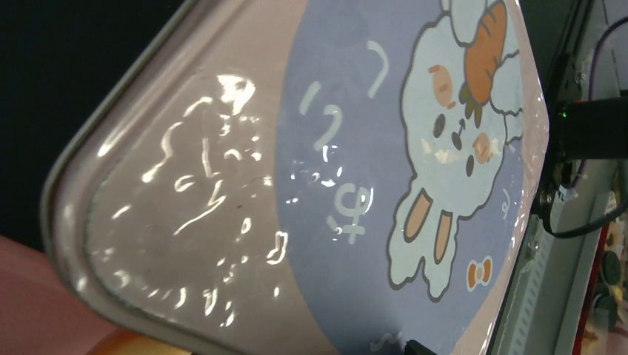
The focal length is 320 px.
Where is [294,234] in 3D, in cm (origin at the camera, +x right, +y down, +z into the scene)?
(-0.5, 1.3, 7.7)

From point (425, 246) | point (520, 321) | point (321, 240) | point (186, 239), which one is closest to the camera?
point (186, 239)

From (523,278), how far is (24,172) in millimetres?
387

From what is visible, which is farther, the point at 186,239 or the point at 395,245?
the point at 395,245

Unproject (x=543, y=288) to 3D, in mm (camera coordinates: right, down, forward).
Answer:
(260, 124, 365)

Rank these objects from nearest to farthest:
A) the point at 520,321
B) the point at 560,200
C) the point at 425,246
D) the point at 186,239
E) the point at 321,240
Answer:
1. the point at 186,239
2. the point at 321,240
3. the point at 425,246
4. the point at 520,321
5. the point at 560,200

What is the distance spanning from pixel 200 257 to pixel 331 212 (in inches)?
1.32

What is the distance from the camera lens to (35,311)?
9.2 centimetres

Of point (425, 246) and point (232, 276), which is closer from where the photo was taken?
point (232, 276)

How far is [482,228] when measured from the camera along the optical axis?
135 mm

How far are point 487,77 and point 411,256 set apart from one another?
0.261 feet

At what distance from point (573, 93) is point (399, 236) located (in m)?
0.425

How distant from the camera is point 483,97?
0.420 ft

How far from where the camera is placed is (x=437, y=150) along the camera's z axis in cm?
11.0

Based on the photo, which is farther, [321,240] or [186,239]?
[321,240]

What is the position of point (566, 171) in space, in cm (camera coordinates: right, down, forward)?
(30.9, -1.0, 39.4)

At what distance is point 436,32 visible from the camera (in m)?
0.105

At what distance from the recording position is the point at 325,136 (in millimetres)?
79

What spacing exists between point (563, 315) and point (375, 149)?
47.7 centimetres

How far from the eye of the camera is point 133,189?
0.180 ft

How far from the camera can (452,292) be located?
0.407 ft

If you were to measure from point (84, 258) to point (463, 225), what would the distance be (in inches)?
4.75

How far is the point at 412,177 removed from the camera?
10.2cm
